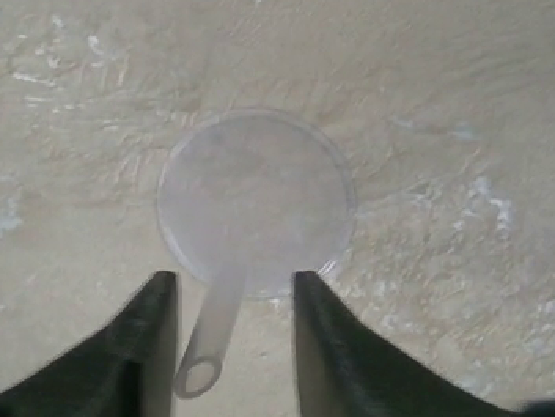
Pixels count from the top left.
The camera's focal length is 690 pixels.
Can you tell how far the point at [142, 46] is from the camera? It's 20.5 cm away.
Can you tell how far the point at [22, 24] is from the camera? It's 20.5 cm away.
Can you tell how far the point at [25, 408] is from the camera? It's 7.4 cm away.
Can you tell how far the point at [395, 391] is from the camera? It's 8.2 cm away.
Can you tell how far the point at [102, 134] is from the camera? It's 21.4 cm away.
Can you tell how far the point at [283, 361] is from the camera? It's 23.7 cm away.
